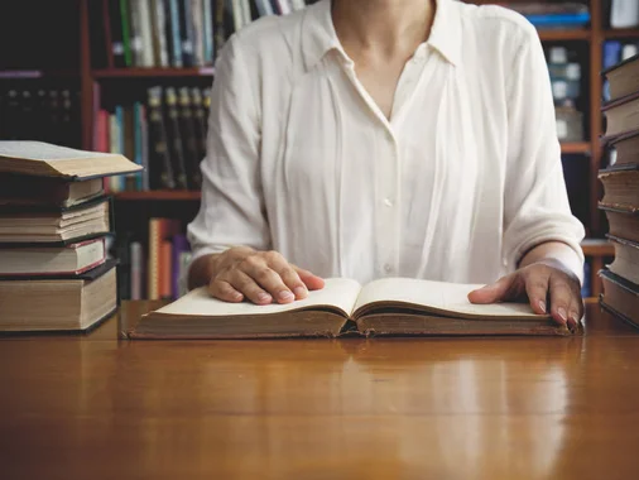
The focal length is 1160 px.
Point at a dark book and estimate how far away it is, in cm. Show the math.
Location: (350, 312)
Opposite edges: (138, 324), (577, 331)
Size in the image = sqrt((577 - 138)^2 + (331 - 324)^2) = 439 px
Real size ≈ 41.4 cm
Distance = focal length * real size / size in the image = 1160 * 41.4 / 439 = 109.4 cm
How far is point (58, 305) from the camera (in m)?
1.122
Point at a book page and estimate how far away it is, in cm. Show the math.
Location: (315, 298)
Opposite edges: (158, 311), (355, 296)
Size in the image = sqrt((355 - 158)^2 + (311 - 296)^2) = 198 px
Real size ≈ 19.2 cm
Distance = focal length * real size / size in the image = 1160 * 19.2 / 198 = 112.5 cm
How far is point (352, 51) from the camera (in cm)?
141.6
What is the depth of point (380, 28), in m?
1.410
